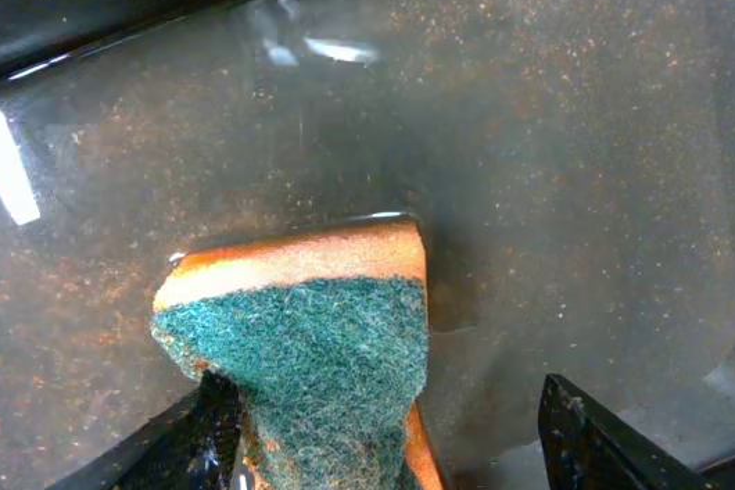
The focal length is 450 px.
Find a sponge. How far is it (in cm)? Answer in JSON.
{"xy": [291, 311], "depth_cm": 8.3}
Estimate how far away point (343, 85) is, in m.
0.102
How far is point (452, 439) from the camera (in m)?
0.131
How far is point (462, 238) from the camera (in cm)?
11.6
